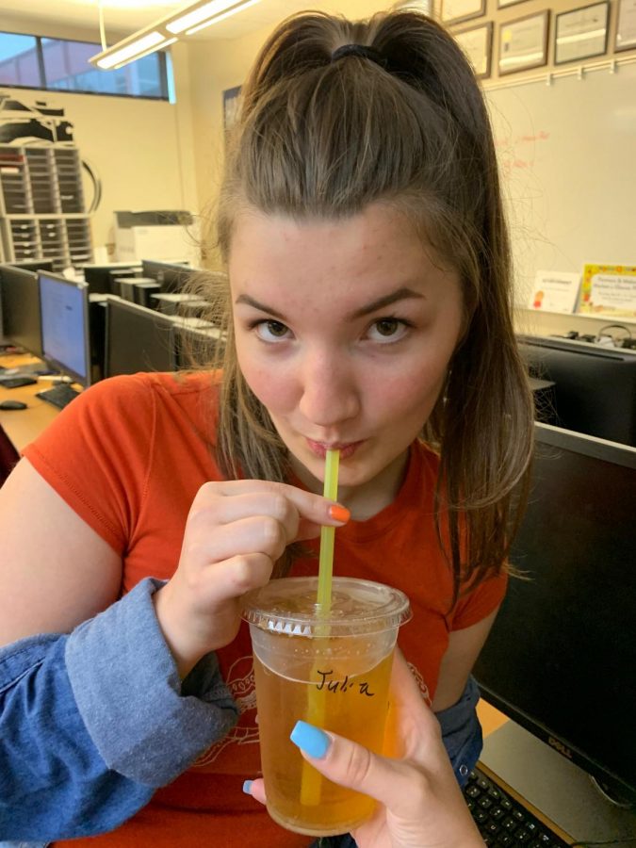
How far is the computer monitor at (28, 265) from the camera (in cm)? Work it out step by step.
Edge pixels: (9, 266), (53, 264)
Actual size ≈ 27.2 cm
Size in the image = √((53 − 9)² + (266 − 264)²) = 44 px
Focal length ≈ 670 px
Depth = focal length × actual size / size in the image = 670 × 27.2 / 44 = 414.2 cm
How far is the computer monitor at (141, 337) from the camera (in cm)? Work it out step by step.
Edge pixels: (114, 297), (114, 376)
Actual size ≈ 29.5 cm
Size in the image = 376 − 297 = 79 px
Depth = focal length × actual size / size in the image = 670 × 29.5 / 79 = 250.2 cm
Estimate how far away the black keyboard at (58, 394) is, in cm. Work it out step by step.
Edge pixels: (47, 403), (70, 382)
Actual size ≈ 14.4 cm
Size in the image = √((70 − 47)² + (403 − 382)²) = 31 px
Depth = focal length × actual size / size in the image = 670 × 14.4 / 31 = 311.2 cm
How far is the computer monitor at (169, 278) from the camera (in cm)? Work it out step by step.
Edge pixels: (141, 269), (197, 273)
Actual size ≈ 28.6 cm
Size in the image = √((197 − 141)² + (273 − 269)²) = 56 px
Depth = focal length × actual size / size in the image = 670 × 28.6 / 56 = 342.2 cm
